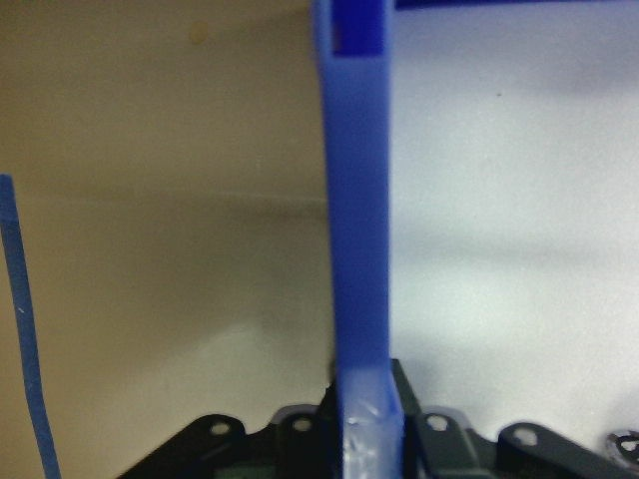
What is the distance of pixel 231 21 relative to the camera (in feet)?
0.652

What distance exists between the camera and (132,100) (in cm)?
20.9

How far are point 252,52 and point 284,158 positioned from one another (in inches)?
1.91

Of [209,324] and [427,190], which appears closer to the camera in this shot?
[427,190]

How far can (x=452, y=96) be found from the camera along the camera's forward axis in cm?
20.7

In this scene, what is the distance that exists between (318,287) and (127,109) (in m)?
0.126

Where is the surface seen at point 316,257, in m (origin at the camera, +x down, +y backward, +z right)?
(0.009, -0.238, -0.004)

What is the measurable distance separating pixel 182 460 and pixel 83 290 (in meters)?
0.174

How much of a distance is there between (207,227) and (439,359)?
145 millimetres

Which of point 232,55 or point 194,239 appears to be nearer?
point 232,55

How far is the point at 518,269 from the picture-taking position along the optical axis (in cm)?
23.7

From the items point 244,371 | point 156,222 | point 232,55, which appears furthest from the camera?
point 244,371

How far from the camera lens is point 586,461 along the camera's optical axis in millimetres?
98

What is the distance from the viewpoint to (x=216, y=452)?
103 mm

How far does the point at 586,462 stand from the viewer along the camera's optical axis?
0.098m

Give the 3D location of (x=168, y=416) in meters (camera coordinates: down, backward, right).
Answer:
(0.105, -0.275, -0.092)

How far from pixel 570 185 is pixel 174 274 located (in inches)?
8.03

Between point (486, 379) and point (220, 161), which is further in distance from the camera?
point (486, 379)

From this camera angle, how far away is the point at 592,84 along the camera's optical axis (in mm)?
206

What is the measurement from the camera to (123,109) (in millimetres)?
211

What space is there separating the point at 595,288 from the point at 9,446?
35.1 centimetres

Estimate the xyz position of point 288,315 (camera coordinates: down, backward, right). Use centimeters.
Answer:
(4.1, -25.1, -1.9)

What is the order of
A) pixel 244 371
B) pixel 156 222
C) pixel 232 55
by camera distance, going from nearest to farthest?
pixel 232 55
pixel 156 222
pixel 244 371
